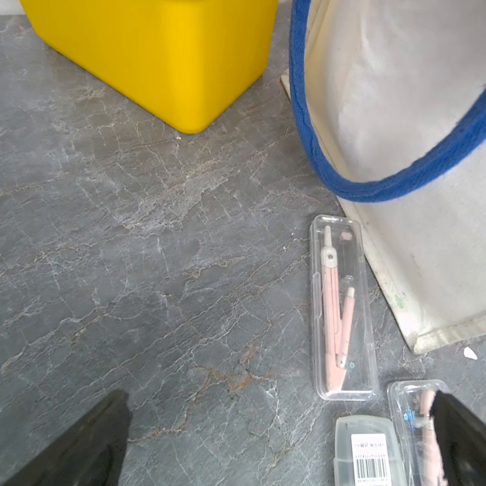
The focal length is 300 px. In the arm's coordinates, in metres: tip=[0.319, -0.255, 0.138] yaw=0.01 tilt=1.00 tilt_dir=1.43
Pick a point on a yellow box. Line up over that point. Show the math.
Yellow box: pixel (167, 32)
Spot straight below the gripper: (238, 410)
Error right in the picture ≈ -0.075 m
Error up in the picture ≈ 0.214 m
Picture right, in the arm's axes = (cos(yaw), sin(yaw)) = (cos(0.01), sin(0.01)) = (1.000, 0.010)
Picture up, in the arm's axes = (-sin(yaw), cos(yaw)) = (-0.010, 1.000)
Move = error right × picture right + error up × picture up = -0.075 × (1.000, 0.010) + 0.214 × (-0.010, 1.000) = (-0.077, 0.213) m
New position = tip + move = (0.319, -0.255) + (-0.077, 0.213) = (0.242, -0.042) m
Length of the move = √((-0.077)² + 0.213²) = 0.226 m
Lined up already (within 0.02 m)? 0.226 ≥ 0.02, so no
